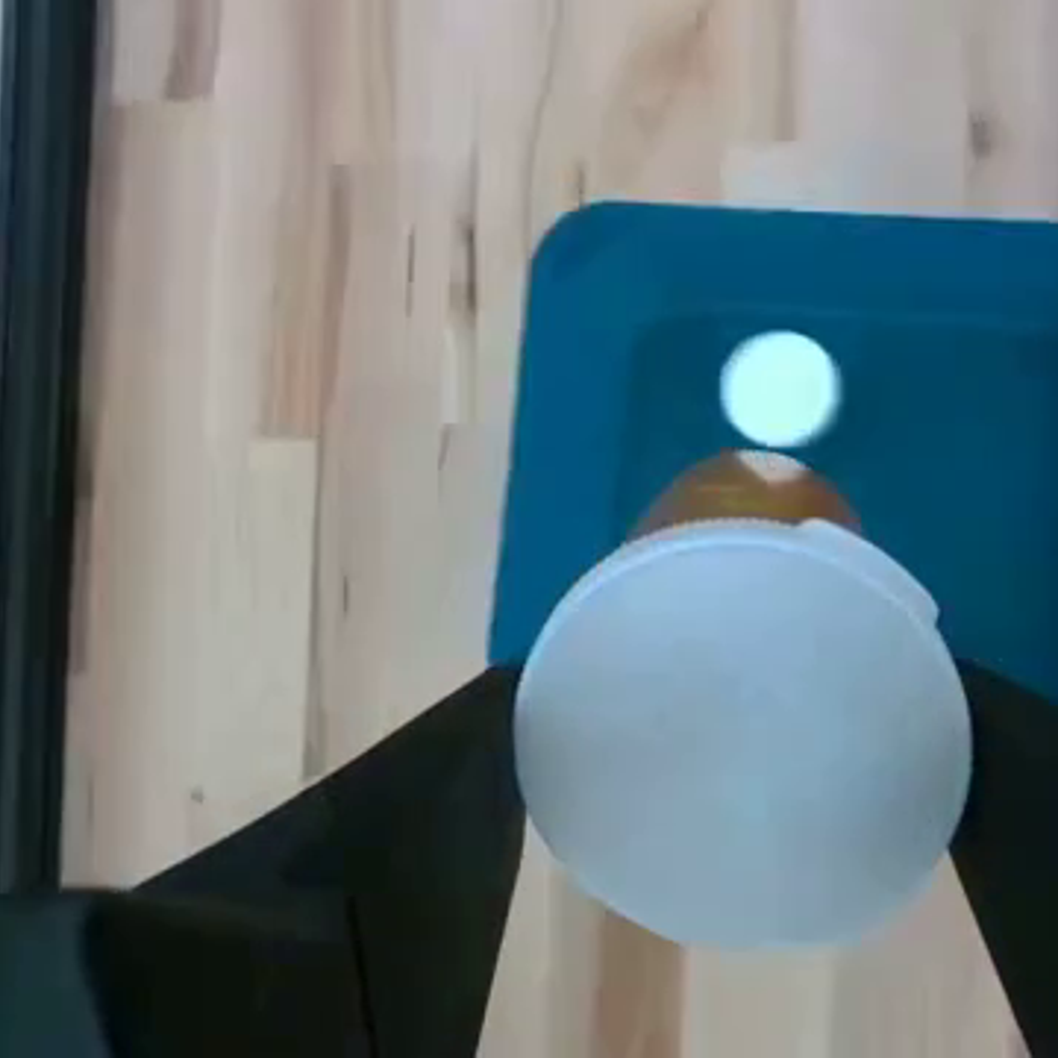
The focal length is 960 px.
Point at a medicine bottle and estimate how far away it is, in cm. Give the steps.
Location: (745, 730)
Opposite edges: (588, 570), (916, 899)
Apparent span = √((916 − 588)² + (899 − 570)²) = 465 px
Real span ≈ 4.5 cm
Depth = focal length × real span ÷ apparent span = 960 × 4.5 ÷ 465 = 9.3 cm
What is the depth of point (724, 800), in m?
0.094
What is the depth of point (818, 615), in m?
0.089
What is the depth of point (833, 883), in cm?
9.3
